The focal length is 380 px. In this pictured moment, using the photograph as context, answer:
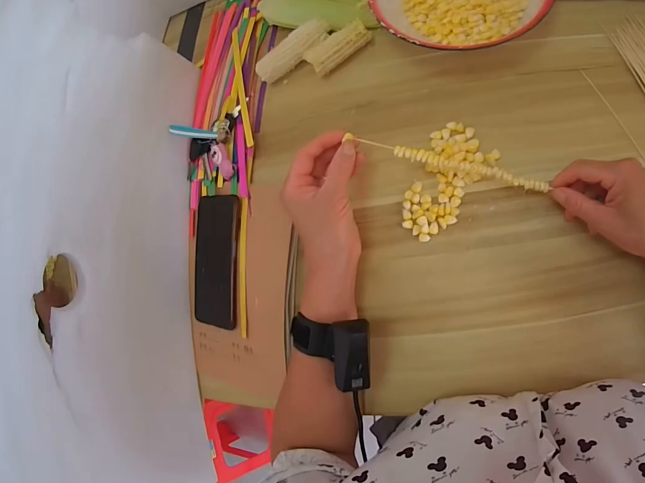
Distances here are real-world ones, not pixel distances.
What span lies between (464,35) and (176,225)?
1.362ft

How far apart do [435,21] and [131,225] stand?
424mm

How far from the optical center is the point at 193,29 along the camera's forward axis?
0.55 metres

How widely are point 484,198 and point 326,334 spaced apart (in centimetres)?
20.2

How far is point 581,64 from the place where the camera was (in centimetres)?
30.3

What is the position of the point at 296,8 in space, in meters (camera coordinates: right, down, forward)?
(-0.054, -0.302, 0.433)

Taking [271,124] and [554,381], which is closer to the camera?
[554,381]

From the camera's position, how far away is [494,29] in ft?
1.08

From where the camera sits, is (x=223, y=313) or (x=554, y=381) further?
(x=223, y=313)

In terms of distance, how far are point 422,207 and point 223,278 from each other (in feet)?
0.82

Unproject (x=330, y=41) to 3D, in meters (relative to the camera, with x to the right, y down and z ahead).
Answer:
(-0.003, -0.231, 0.400)

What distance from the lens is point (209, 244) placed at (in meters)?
0.47

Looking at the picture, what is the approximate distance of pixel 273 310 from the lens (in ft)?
1.38

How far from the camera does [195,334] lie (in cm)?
48.2

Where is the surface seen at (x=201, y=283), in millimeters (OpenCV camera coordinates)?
(-159, 54, 470)

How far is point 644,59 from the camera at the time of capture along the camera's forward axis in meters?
0.26

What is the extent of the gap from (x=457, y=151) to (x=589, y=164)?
5.29 inches

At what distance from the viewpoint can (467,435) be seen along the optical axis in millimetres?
246

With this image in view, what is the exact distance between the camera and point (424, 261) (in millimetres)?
366

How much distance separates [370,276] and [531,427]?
0.714 ft
